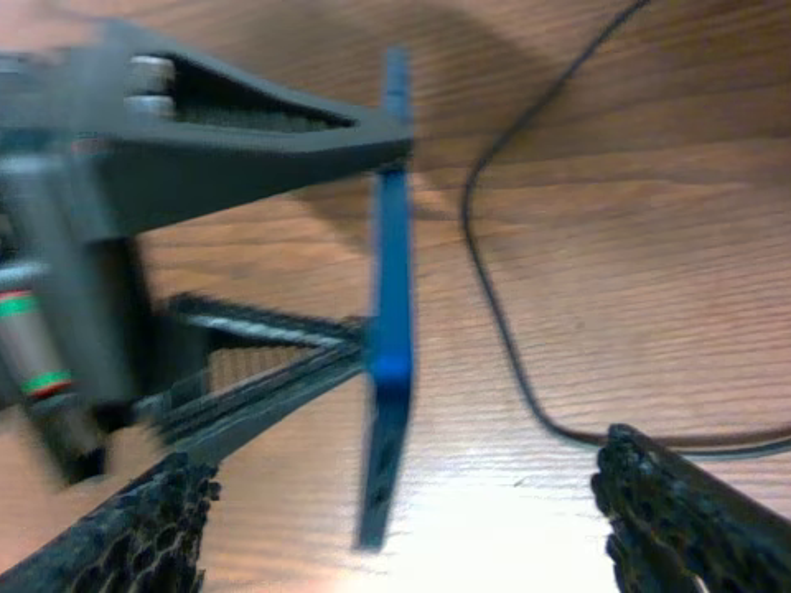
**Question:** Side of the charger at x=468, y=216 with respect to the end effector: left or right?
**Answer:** Should be right.

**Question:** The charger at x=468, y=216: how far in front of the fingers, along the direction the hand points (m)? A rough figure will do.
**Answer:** Around 0.21 m forward.

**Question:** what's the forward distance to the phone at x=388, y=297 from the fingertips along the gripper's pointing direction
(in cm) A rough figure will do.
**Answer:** About 2 cm, forward only.

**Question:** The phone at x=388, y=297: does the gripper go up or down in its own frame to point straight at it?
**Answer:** Shift up.

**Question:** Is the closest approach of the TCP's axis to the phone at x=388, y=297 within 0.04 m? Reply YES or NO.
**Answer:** YES

